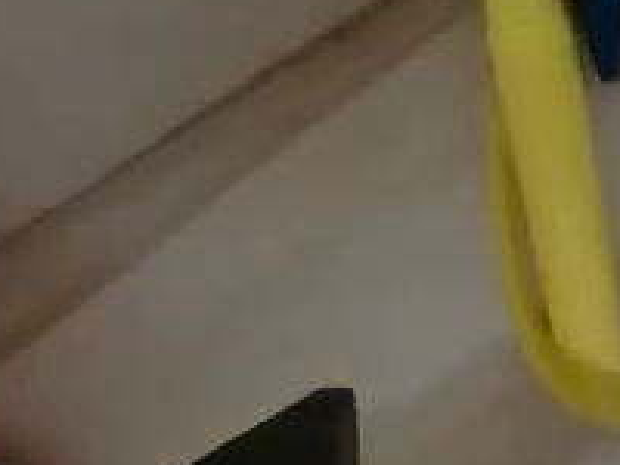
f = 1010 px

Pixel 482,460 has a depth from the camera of 0.165 m.
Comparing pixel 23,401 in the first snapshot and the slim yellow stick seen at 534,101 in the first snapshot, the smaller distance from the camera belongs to the slim yellow stick seen at 534,101 in the first snapshot.
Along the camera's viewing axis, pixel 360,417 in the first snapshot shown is 0.165 m out.
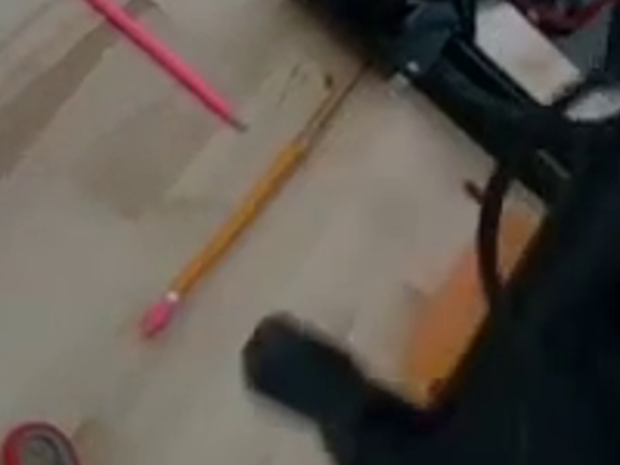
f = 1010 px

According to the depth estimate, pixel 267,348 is 0.316 m from the camera.
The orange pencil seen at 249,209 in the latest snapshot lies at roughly 0.644 m from the camera.
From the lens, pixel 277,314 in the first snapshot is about 0.159 m away.
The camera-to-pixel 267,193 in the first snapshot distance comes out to 0.152 m.
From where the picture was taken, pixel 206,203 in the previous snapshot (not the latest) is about 0.154 m away.
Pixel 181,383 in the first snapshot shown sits 0.166 m from the camera.
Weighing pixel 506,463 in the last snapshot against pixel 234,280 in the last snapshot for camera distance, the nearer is pixel 506,463 in the last snapshot.
